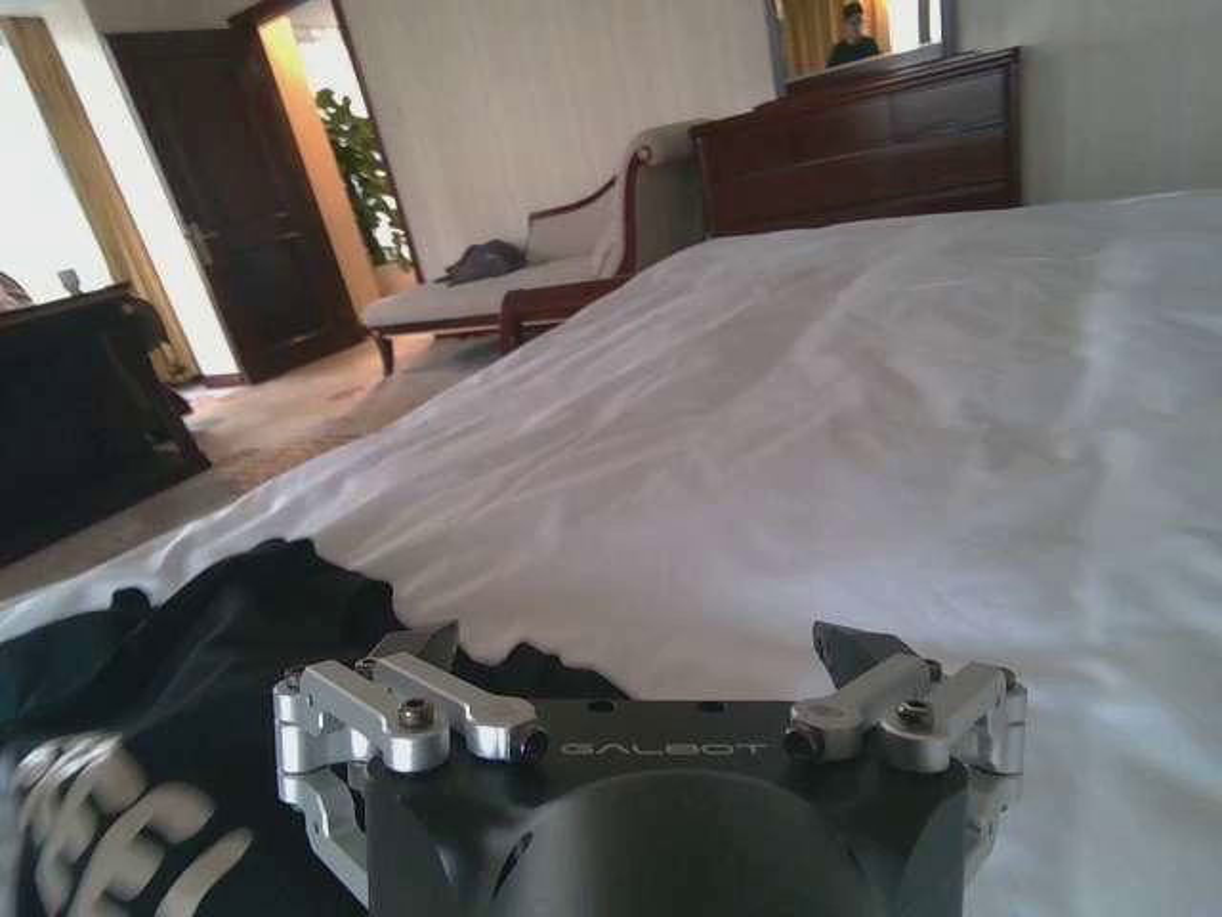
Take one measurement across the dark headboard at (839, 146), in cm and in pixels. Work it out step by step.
Real span ≈ 110.3 cm
Endpoints: (701, 163), (1018, 126)
Span in pixels = √((1018 - 701)² + (163 - 126)²) = 319 px
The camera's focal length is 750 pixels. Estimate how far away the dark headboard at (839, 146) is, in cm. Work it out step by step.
Depth = focal length · real span / span in pixels = 750 · 110.3 / 319 = 259.3 cm
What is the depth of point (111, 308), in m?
2.876
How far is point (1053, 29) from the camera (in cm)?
259.3
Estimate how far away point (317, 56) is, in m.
4.415
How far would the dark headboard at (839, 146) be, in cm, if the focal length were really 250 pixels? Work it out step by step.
Depth = focal length · real span / span in pixels = 250 · 110.3 / 319 = 86.4 cm
